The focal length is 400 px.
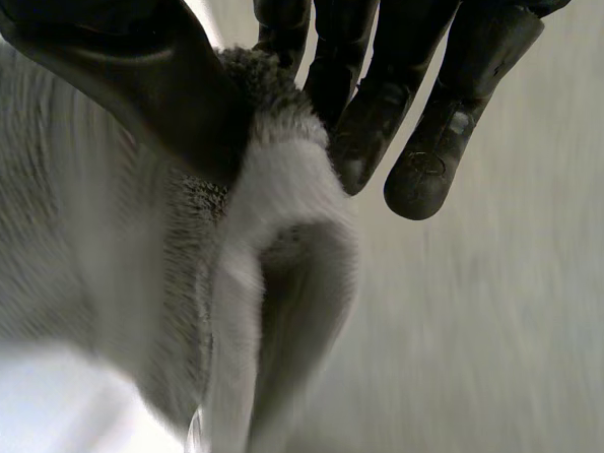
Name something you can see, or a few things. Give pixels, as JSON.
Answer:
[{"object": "towel", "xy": [262, 245]}]

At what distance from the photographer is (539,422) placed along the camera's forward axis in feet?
2.737

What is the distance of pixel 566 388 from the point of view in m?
0.788

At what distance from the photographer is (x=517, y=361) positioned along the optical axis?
78.8 cm

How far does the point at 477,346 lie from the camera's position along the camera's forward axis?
793 mm

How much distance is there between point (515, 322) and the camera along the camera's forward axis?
0.756m

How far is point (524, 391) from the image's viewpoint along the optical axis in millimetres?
812

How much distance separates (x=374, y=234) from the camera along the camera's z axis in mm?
721
